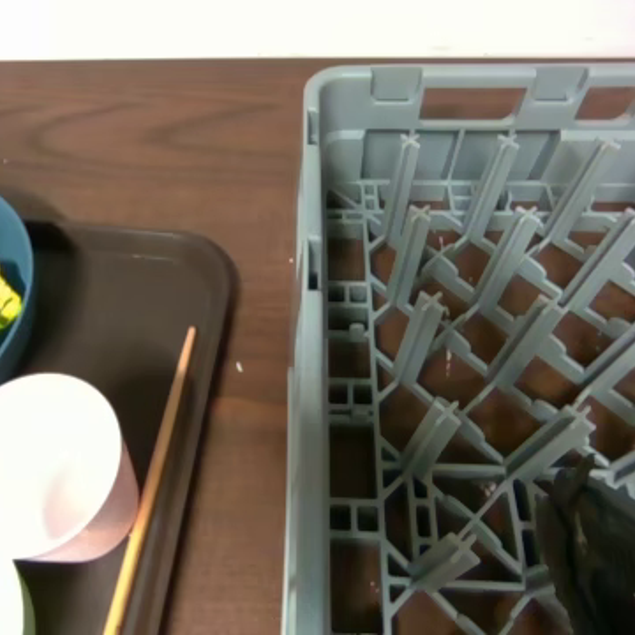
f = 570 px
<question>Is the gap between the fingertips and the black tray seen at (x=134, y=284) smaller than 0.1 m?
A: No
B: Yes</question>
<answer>A: No</answer>
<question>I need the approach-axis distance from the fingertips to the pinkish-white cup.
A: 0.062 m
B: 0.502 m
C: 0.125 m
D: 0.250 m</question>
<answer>C: 0.125 m</answer>
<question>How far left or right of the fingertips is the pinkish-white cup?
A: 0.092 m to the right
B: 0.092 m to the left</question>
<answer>B: 0.092 m to the left</answer>
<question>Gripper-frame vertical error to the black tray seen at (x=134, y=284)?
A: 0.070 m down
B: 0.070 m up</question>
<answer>A: 0.070 m down</answer>
